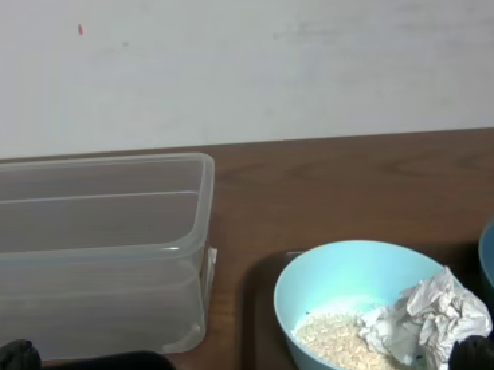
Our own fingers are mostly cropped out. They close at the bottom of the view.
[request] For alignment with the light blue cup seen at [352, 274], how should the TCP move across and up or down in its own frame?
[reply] Shift 84 millimeters to the right and 120 millimeters down.
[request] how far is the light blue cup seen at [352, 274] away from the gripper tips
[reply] Around 253 millimeters, I'd say.
